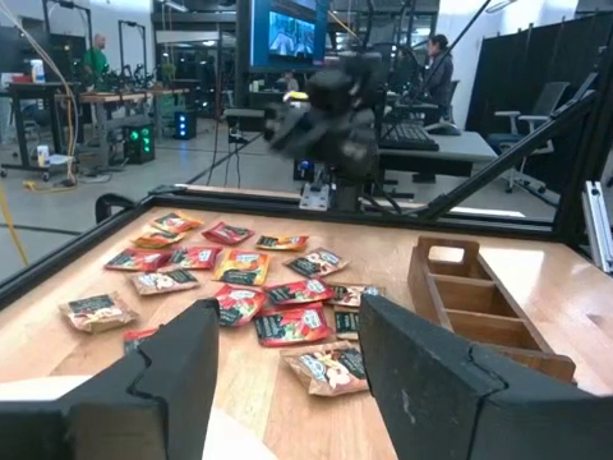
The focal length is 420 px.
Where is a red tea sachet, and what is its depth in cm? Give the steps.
Position in the image: (293, 326)
Edge pixels: (257, 330), (326, 320)
Apparent span = sqrt((326 - 257)**2 + (330 - 320)**2) = 70 px
Physical span ~ 7.3 cm
Depth = focal length * physical span / apparent span = 420 * 7.3 / 70 = 43.8 cm
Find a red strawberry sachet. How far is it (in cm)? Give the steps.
Position in the image: (308, 291)
Edge pixels: (268, 296), (330, 288)
Apparent span = sqrt((330 - 268)**2 + (296 - 288)**2) = 63 px
Physical span ~ 7.3 cm
Depth = focal length * physical span / apparent span = 420 * 7.3 / 63 = 48.7 cm
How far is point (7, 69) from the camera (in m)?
3.969
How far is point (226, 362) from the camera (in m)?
0.371
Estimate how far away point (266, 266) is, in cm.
54.5
